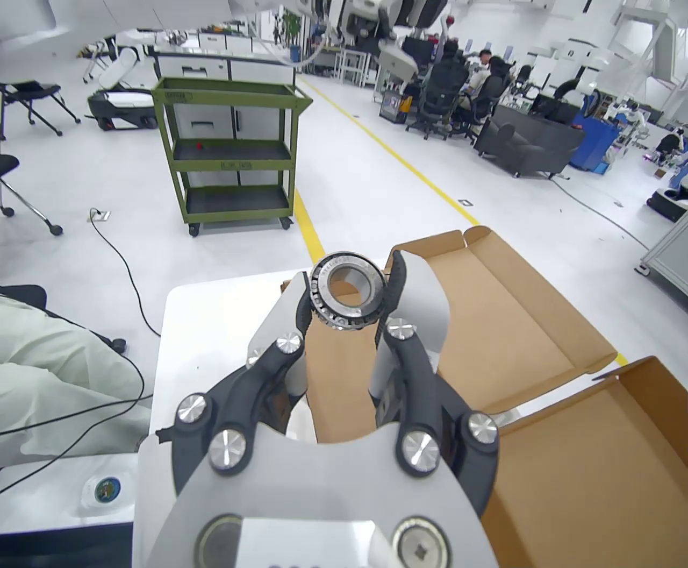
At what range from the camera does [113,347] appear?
0.945 metres

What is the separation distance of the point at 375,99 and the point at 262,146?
410.6 centimetres

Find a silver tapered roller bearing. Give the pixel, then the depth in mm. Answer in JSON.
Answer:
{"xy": [344, 312], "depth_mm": 112}

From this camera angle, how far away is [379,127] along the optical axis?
361.6 centimetres

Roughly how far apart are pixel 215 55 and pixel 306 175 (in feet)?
3.657

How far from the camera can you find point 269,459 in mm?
56

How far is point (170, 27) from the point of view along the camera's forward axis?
314 millimetres

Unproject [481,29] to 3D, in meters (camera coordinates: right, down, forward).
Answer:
(2.821, -4.764, 4.697)

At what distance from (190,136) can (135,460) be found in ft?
5.183

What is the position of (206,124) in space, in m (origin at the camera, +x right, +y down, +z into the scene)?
(-0.764, -0.843, 1.443)

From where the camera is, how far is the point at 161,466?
0.281m

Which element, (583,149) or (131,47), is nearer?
(131,47)

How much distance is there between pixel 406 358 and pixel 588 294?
2.397m

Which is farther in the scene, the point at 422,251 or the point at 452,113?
the point at 452,113

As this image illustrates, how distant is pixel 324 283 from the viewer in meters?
0.116

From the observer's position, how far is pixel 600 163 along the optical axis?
368.0 cm

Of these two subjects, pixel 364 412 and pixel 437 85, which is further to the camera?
pixel 437 85

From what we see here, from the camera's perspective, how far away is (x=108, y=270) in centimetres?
125.9
